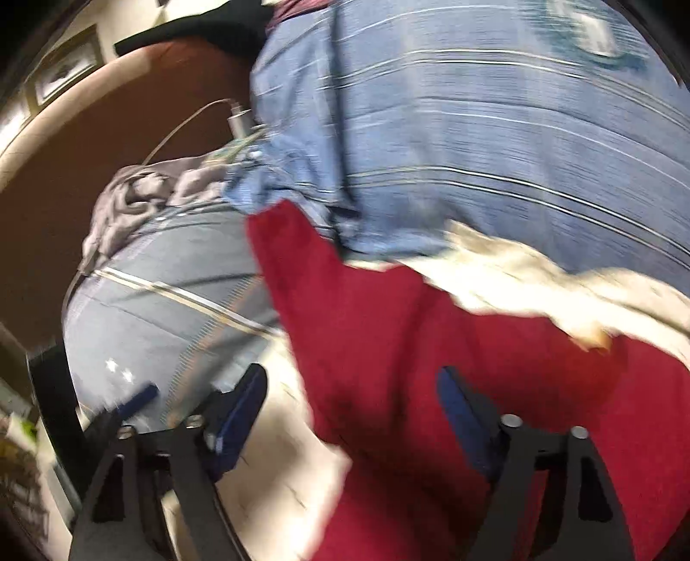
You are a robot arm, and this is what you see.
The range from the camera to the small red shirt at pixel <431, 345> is 174mm.
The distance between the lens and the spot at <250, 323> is 299mm.
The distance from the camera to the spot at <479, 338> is 191mm.
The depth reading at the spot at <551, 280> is 225mm.
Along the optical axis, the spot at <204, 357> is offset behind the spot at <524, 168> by 54mm.
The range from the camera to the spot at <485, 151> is 226mm.
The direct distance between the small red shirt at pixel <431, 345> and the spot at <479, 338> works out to 50mm.
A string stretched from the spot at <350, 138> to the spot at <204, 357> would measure 334mm.
